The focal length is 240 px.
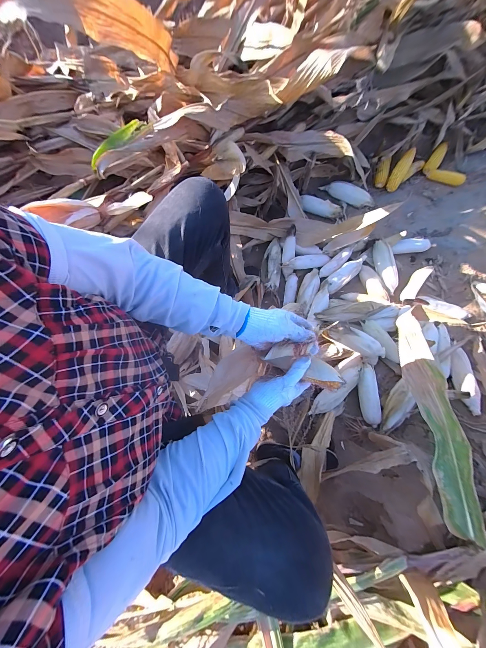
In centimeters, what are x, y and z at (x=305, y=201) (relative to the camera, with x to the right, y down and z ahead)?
(26.0, -51.1, 102.0)

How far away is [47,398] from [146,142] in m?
0.72

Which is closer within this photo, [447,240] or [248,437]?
[248,437]

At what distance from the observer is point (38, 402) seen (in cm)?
19.2

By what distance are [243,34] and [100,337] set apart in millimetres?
1083

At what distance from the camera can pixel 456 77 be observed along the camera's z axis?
952mm

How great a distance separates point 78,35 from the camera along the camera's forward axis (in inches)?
36.21

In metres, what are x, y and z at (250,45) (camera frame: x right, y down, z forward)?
(0.023, -0.886, 0.778)

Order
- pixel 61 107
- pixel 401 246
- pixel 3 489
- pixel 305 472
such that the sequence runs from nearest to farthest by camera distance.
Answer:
pixel 3 489 → pixel 305 472 → pixel 61 107 → pixel 401 246

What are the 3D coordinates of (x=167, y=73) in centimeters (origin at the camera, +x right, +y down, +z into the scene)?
(-19.5, -64.7, 63.1)

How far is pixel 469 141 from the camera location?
3.646 ft

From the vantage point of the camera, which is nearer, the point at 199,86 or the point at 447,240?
the point at 199,86

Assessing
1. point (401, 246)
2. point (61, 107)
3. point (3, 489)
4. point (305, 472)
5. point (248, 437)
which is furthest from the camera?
point (401, 246)

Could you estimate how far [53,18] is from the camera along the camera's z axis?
398 mm

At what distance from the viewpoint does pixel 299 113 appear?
2.998 feet

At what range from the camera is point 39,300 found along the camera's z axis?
0.688 feet

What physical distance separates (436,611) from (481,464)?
39.6cm

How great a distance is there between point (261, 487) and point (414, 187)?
133.0cm

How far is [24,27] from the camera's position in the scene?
1.07 m

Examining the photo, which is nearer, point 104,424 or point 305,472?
point 104,424

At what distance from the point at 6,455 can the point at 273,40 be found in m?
1.15

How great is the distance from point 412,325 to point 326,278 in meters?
0.38

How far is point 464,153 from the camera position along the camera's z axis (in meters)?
1.12
